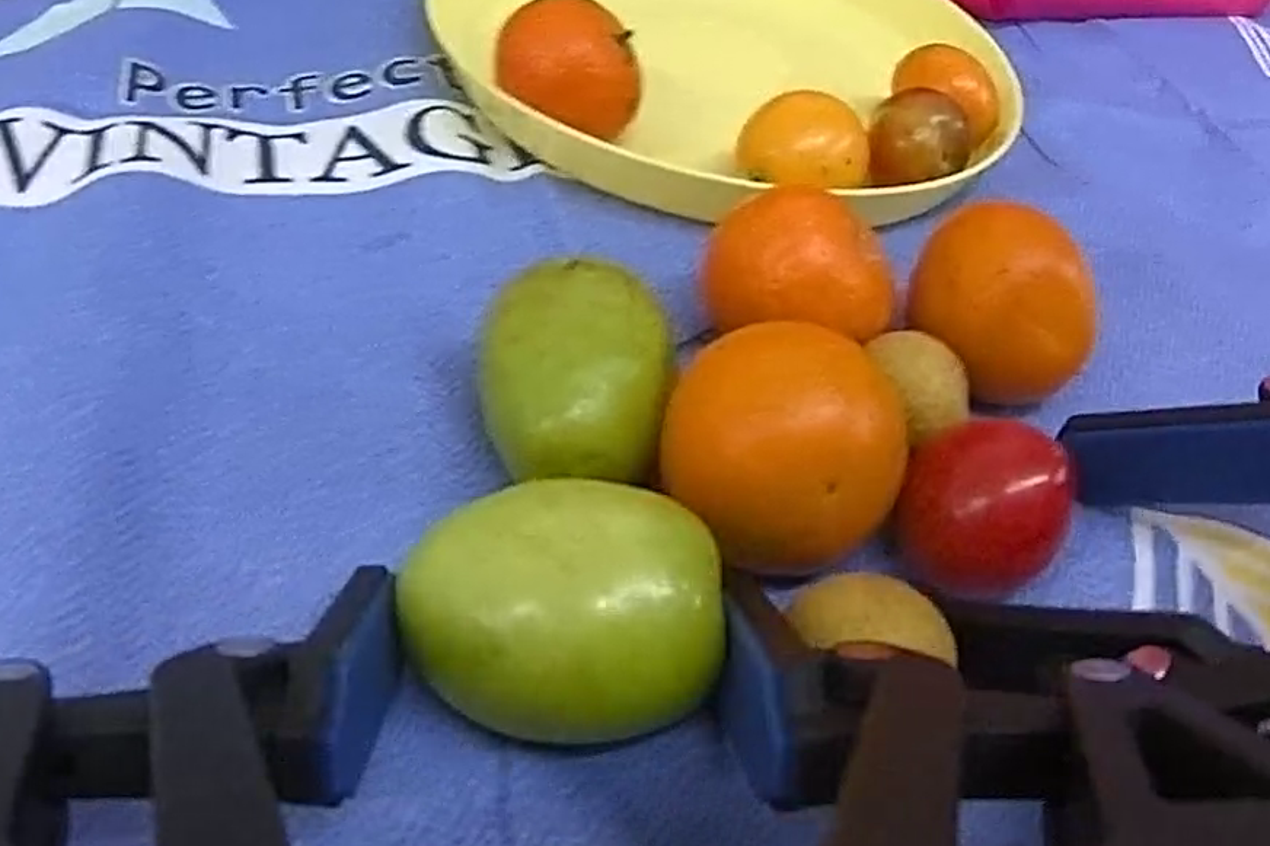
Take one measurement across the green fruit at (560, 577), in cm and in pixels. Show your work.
Physical size ≈ 3.8 cm
Opposite edges: (560, 478), (560, 747)
Size in the image = 747 - 478 = 269 px
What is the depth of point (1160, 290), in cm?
26.3
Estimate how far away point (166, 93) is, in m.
0.292
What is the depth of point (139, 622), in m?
0.160
